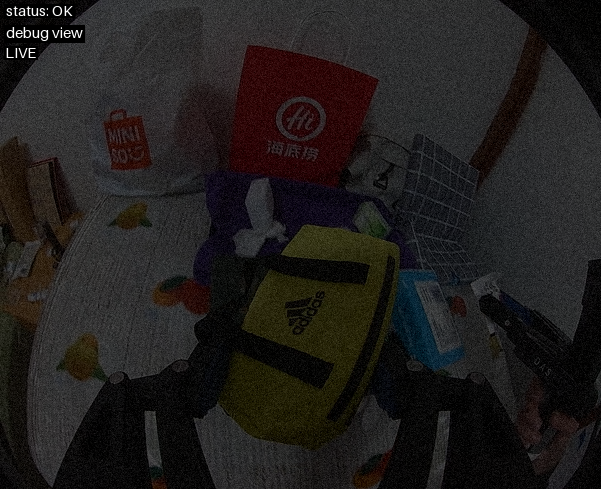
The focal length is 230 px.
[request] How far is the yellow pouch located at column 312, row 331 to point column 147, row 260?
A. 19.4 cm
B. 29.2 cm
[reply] B.
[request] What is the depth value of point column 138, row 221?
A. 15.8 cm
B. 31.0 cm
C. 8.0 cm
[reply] B.
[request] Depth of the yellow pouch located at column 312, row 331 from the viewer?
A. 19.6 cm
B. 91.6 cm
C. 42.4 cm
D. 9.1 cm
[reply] D.
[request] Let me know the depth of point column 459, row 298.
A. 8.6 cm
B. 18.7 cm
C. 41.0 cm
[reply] C.
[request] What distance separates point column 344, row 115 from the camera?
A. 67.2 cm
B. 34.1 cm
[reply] B.
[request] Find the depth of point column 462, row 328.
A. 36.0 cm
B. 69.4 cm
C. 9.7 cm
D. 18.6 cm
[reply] A.
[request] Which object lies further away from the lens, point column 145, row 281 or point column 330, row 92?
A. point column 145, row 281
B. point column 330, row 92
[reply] B.
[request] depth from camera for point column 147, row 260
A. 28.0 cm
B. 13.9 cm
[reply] A.
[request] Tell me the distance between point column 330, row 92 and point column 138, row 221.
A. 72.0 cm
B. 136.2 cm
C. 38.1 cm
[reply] C.
